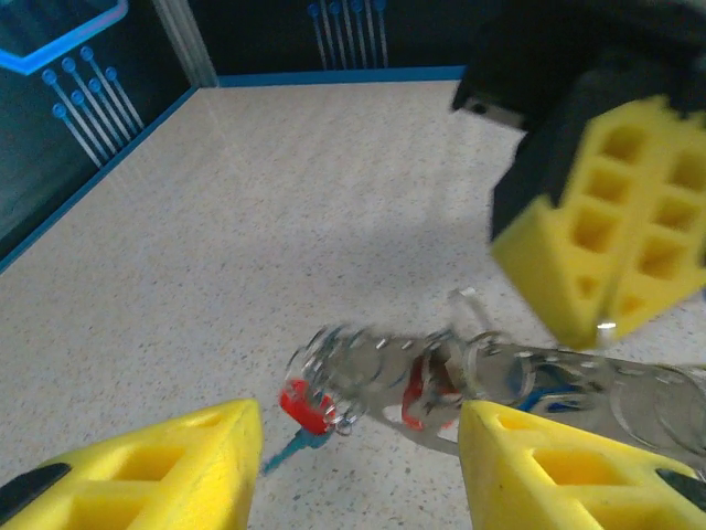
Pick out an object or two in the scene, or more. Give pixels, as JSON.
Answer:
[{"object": "red-headed key", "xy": [303, 403]}]

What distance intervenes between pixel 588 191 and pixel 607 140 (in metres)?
0.014

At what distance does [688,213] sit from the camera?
0.111 m

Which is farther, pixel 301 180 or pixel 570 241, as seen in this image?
pixel 301 180

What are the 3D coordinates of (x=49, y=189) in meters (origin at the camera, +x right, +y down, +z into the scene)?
(-0.421, -0.104, 0.589)

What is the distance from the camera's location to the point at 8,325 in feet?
1.444

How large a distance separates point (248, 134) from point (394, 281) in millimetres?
366

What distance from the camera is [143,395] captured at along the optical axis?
353 mm

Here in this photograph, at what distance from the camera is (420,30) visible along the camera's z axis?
0.652 m

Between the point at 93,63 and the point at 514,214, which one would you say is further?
the point at 93,63

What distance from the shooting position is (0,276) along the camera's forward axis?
50.0 centimetres

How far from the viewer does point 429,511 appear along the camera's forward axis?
0.259m

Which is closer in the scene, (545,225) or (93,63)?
(545,225)

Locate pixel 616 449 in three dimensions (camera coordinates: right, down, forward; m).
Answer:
(0.042, 0.030, 0.068)

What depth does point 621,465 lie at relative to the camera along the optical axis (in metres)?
0.064

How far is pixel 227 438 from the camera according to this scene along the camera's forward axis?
75 mm

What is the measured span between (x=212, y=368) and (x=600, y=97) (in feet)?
1.098

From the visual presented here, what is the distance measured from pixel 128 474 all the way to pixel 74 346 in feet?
1.336
